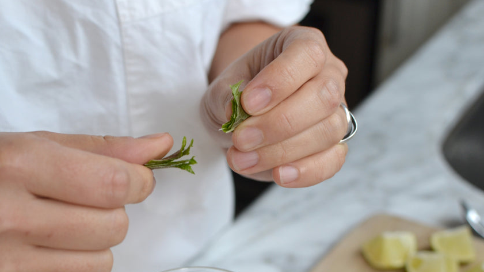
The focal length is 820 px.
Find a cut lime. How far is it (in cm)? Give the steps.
Position in the image: (389, 249)
Endpoints: (364, 256), (415, 242)
Span in the image = √((415 - 364)² + (256 - 242)²) = 53 px
Actual span ≈ 3.2 cm
Depth = focal length · actual span / span in the image = 820 · 3.2 / 53 = 49.5 cm
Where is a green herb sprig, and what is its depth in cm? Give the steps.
Position in the image: (236, 110)
Endpoints: (232, 131), (240, 81)
Span in the image = √((240 - 232)² + (131 - 81)²) = 51 px
Actual span ≈ 2.3 cm
Depth = focal length · actual span / span in the image = 820 · 2.3 / 51 = 37.0 cm
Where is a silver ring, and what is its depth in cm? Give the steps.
Position in the image: (349, 124)
Endpoints: (343, 102), (349, 139)
Span in the image = √((349 - 343)² + (139 - 102)²) = 37 px
Actual span ≈ 1.8 cm
Depth = focal length · actual span / span in the image = 820 · 1.8 / 37 = 39.9 cm
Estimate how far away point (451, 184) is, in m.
0.574
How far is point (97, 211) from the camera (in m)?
0.312
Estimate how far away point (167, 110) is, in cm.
45.4
